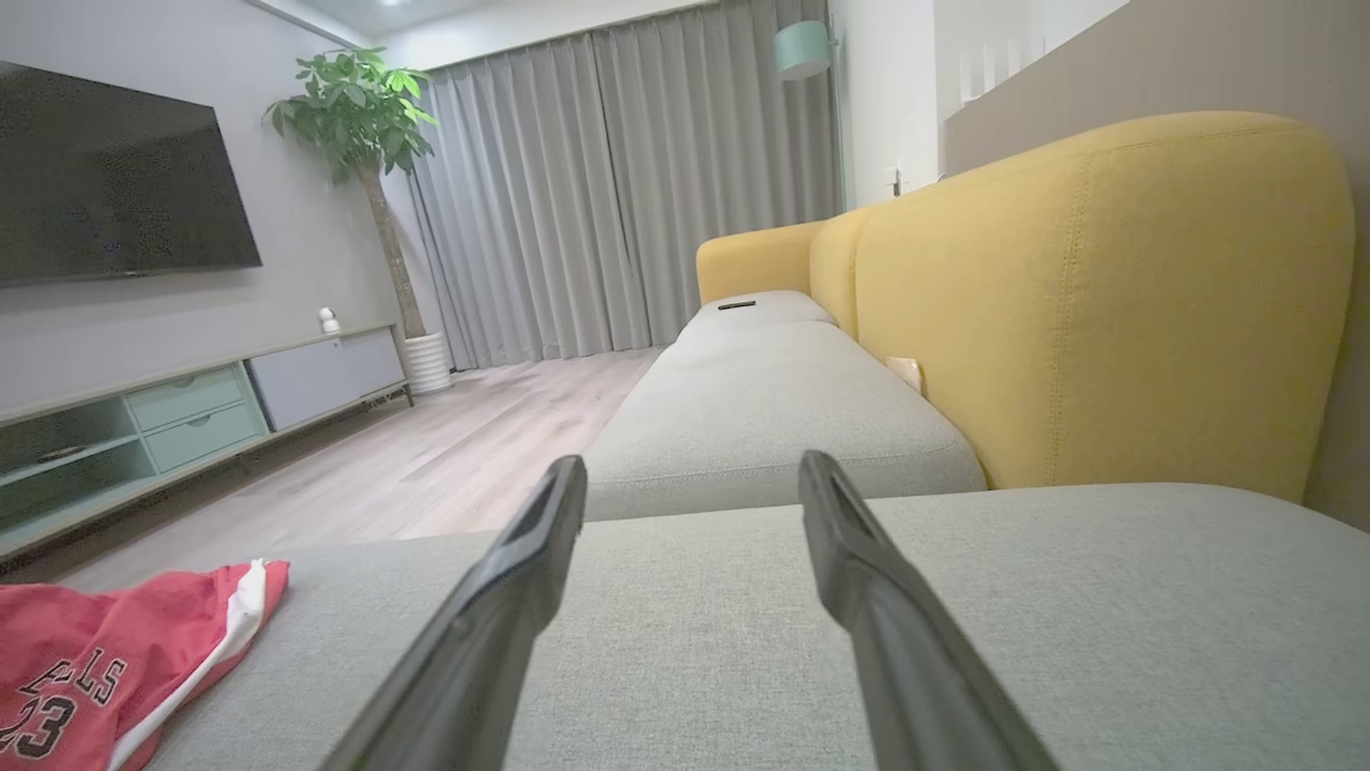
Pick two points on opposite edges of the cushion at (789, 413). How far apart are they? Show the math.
Real size ≈ 50.6 cm
Endpoints: (604, 428), (927, 402)
Size in the image = √((927 − 604)² + (428 − 402)²) = 324 px
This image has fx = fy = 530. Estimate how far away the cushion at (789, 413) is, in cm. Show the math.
Depth = focal length × real size / size in the image = 530 × 50.6 / 324 = 82.8 cm
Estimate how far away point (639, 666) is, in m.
0.298
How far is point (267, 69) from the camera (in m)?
2.635
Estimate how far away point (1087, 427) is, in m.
0.553
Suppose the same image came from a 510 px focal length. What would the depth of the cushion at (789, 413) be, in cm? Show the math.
Depth = focal length × real size / size in the image = 510 × 50.6 / 324 = 79.6 cm
